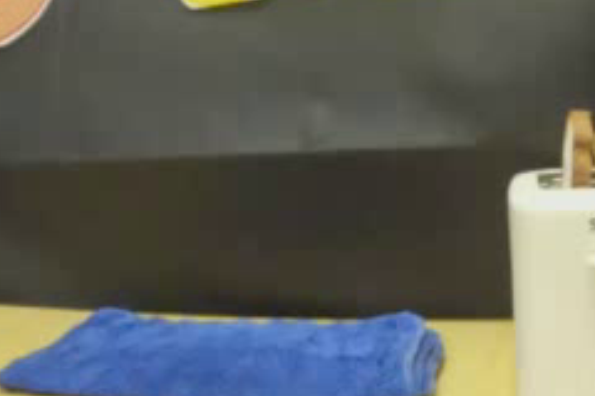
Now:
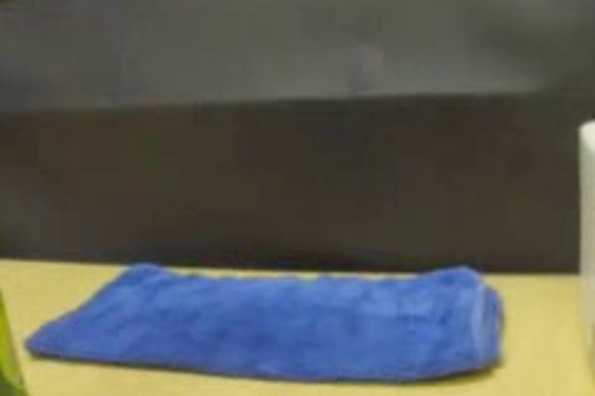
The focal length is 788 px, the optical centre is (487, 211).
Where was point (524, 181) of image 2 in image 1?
[466, 232]
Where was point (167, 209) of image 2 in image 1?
[135, 256]
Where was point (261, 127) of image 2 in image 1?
[221, 179]
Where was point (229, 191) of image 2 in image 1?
[192, 240]
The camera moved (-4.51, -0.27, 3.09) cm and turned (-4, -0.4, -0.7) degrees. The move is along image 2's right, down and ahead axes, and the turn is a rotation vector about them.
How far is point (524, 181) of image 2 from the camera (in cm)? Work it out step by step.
Match in image 1: (466, 232)
Lens distortion: small
Corrected for the turn = (466, 232) rotated by (4, 0.4, 0.7) degrees = (472, 177)
Shift in x = 472 - 524 = -52 px
Pixels from centre = 472 - 487 = -15 px
Depth = (focal length * move right - pixels from centre * move ahead) / shift = (788 * (-4.51) - (-15) * 3.09) / (-52) = (-3553.88 - (-46.35)) / (-52) = -3507.53 / (-52) = 67.5 cm
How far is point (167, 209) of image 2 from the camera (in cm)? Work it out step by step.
Match in image 1: (135, 256)
Lens distortion: too large to triangulate
Depth by eye: about 77.0 cm
